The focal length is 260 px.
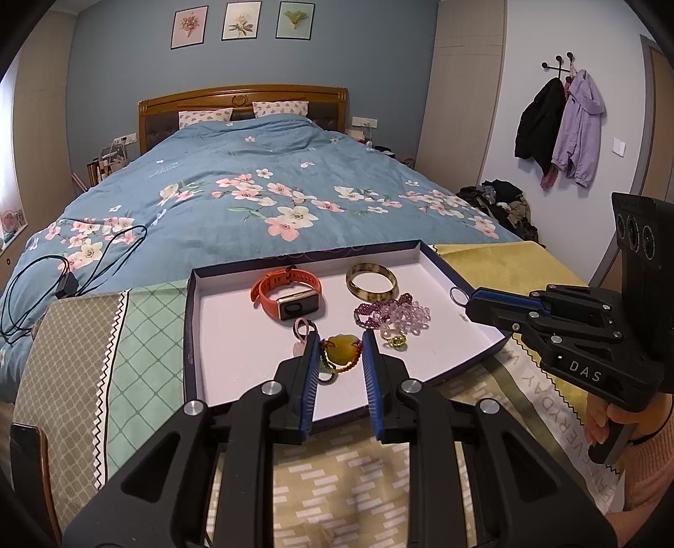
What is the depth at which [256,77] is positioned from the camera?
1602 mm

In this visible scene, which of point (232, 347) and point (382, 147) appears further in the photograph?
point (382, 147)

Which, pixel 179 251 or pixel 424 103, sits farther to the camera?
pixel 424 103

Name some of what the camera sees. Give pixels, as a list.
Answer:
- orange watch (289, 295)
- amber bangle (372, 281)

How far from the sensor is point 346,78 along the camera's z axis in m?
1.822

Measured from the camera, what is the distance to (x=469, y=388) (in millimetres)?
201

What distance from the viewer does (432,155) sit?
2.243 m

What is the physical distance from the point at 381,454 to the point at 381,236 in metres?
0.457

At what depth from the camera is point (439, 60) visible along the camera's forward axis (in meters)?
1.747

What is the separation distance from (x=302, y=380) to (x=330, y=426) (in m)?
0.103

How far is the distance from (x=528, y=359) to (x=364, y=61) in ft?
8.185

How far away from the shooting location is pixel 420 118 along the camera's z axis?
223.7 centimetres

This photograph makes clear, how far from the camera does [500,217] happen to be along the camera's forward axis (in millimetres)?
1377

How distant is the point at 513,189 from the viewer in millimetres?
1402

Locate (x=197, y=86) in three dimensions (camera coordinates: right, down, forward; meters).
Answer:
(-1.160, -1.510, 1.466)

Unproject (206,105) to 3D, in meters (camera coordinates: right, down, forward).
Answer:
(-1.045, -1.306, 1.527)

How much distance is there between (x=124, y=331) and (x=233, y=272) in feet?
0.476
